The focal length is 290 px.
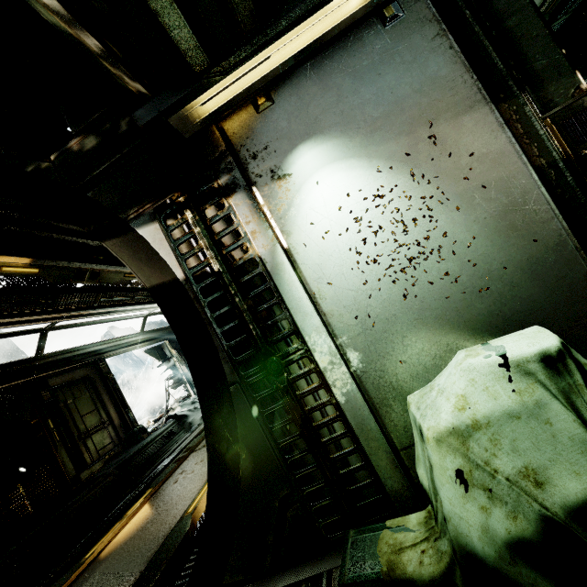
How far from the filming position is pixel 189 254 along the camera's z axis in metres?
2.22

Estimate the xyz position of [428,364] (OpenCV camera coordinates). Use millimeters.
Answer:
(901, 473, 1955)

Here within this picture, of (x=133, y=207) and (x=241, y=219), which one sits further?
(x=133, y=207)

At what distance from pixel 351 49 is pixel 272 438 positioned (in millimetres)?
2774

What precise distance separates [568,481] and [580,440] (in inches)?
6.6

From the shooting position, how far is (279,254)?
2078 mm

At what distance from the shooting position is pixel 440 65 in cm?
190

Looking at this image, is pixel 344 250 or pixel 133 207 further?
pixel 133 207

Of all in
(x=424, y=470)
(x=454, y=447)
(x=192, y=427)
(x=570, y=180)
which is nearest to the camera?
(x=454, y=447)

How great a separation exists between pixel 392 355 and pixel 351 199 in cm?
110

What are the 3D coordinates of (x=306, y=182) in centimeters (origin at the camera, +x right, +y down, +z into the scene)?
(9, -78, 206)

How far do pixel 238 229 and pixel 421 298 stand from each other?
4.50 feet

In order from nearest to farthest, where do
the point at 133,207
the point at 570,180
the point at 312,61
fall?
the point at 570,180, the point at 312,61, the point at 133,207

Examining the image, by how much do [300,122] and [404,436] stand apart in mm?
2281

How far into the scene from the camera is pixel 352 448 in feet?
6.73

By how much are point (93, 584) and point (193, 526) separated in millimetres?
1231

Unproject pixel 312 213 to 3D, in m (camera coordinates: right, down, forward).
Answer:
(0.13, -0.56, 2.06)

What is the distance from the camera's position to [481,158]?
187 cm

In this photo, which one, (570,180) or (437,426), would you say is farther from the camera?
(570,180)

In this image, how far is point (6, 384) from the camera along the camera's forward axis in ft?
21.1

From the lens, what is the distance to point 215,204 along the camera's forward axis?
85.9 inches

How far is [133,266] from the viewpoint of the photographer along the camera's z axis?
7.47 feet

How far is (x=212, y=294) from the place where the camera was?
7.22ft
